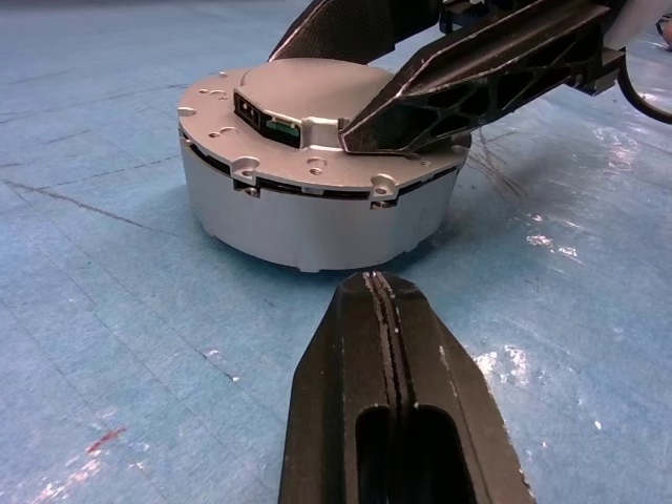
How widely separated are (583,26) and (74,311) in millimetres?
153

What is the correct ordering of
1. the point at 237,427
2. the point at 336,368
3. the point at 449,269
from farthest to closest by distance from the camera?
the point at 449,269 → the point at 237,427 → the point at 336,368

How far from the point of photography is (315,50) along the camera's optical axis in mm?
151

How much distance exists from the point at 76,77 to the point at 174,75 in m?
0.058

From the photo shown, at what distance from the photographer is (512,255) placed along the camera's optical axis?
14.9cm

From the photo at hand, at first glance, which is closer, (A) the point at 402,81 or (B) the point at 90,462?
(B) the point at 90,462

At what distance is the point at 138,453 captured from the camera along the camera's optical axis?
3.32 inches

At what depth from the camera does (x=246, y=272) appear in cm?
12.9

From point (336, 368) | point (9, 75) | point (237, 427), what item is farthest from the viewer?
point (9, 75)

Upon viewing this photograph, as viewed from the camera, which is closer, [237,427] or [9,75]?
[237,427]

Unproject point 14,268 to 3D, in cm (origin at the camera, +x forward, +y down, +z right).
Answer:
(12.1, 0.4, -9.5)

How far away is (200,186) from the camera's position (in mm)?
119

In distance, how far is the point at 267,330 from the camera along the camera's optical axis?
11.2 centimetres

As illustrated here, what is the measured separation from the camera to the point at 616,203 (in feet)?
0.616

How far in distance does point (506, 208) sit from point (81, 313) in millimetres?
160

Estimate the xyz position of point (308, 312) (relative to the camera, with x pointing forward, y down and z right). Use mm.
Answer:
(118, 16, -8)

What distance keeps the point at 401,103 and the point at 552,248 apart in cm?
9.0

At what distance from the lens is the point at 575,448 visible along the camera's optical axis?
3.70 inches

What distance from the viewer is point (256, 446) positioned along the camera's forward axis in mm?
87

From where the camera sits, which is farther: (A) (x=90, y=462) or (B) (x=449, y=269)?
(B) (x=449, y=269)

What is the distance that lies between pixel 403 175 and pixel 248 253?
5.1 cm

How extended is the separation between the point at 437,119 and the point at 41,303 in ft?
0.389

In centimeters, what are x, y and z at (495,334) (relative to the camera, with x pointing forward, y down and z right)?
(11.9, 2.3, 4.6)
